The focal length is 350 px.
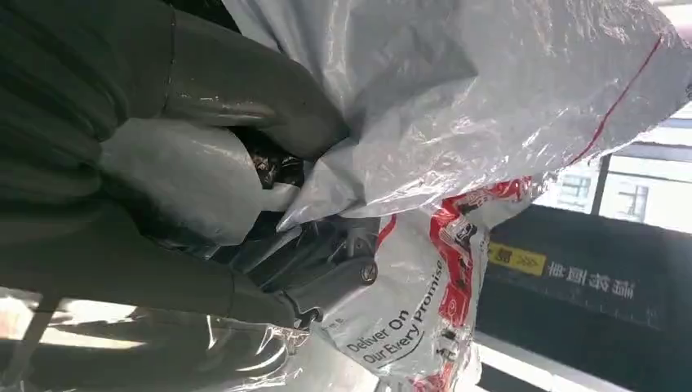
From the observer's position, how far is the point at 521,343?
27.2 centimetres

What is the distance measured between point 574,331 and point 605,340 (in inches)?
0.73

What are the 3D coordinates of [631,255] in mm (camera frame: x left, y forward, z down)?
(-228, 280, 45)

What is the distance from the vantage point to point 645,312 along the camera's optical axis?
254mm

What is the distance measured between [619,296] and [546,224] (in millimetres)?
79

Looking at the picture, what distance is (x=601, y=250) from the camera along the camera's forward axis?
11.44 inches

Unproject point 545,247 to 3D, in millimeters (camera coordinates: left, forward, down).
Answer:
(-175, 309, 44)

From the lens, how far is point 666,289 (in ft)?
0.846

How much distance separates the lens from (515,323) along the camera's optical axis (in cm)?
28.2

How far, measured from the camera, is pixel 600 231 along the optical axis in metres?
0.300

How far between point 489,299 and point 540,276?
0.047 m

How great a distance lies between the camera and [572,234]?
0.307 meters

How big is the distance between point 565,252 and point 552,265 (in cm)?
1.6

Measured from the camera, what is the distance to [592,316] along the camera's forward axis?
0.265 metres

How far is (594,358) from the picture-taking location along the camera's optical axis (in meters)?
0.250

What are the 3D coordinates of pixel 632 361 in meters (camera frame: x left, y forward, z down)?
(-0.197, 0.241, 0.112)
